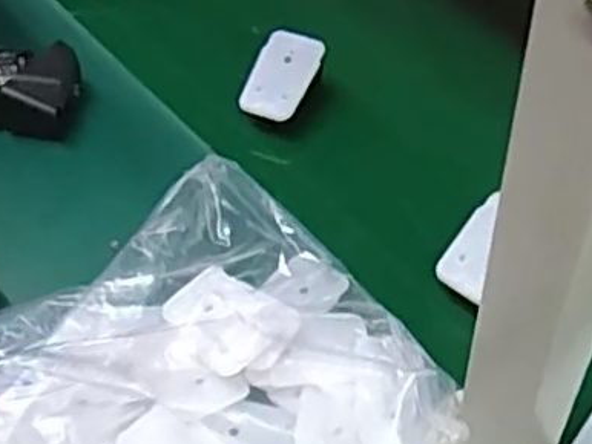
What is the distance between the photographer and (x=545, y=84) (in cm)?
26.6

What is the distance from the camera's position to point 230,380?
0.486 meters

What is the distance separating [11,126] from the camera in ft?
2.162

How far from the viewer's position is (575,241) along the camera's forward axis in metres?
0.285

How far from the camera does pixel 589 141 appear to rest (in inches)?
10.26

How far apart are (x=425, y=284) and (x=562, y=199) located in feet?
0.893

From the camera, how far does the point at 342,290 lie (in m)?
0.550

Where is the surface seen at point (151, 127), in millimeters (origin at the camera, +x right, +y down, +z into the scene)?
(-105, -68, 672)

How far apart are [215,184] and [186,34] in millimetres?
316

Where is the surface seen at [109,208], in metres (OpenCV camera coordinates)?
(-0.137, -0.009, 0.675)

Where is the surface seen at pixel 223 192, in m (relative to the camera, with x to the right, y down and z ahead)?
(-0.044, -0.018, 0.558)

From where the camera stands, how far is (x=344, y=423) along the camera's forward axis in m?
0.477

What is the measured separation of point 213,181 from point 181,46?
0.312 m

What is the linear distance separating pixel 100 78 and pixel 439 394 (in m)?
0.376

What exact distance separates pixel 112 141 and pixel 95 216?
0.057m

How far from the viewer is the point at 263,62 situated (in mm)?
654

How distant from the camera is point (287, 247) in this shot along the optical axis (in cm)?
55.0
